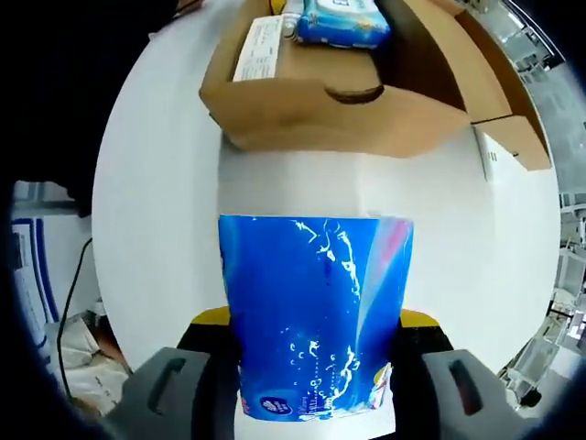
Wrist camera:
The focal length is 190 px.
For the surface at (396, 290) versus the white table at (156, 203), closer to the camera is the surface at (396, 290).
The depth at the shiny blue soft tissue pack at (316, 313) is 0.066 metres.
Between the surface at (146, 269) and the surface at (227, 232), the greater distance from the camera belongs to the surface at (146, 269).
The photo places the surface at (233, 200) at a depth of 0.163 metres.
